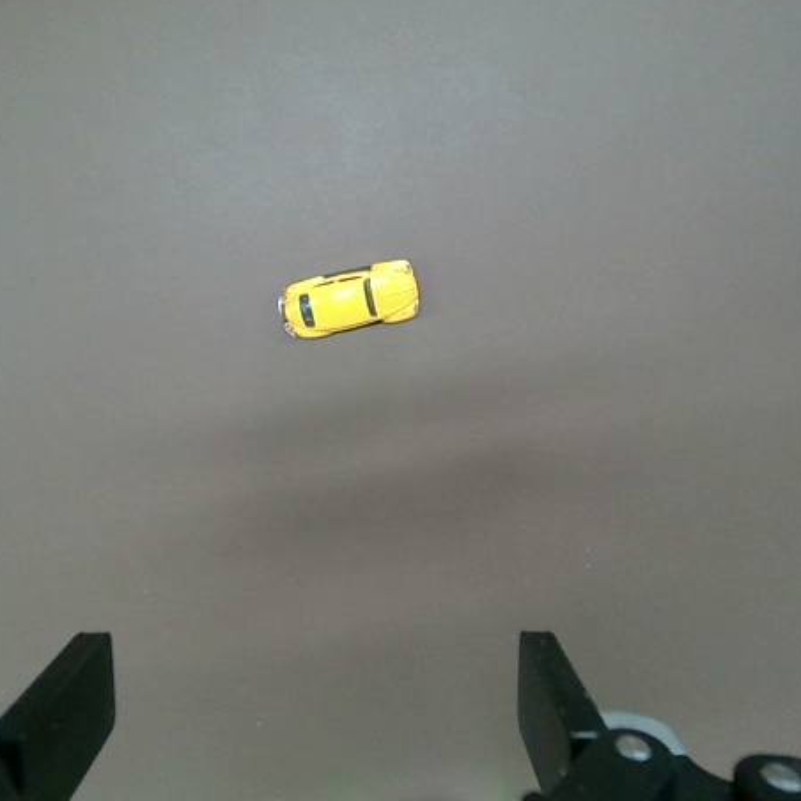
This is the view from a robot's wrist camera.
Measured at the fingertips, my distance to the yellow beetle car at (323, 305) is 386 millimetres.
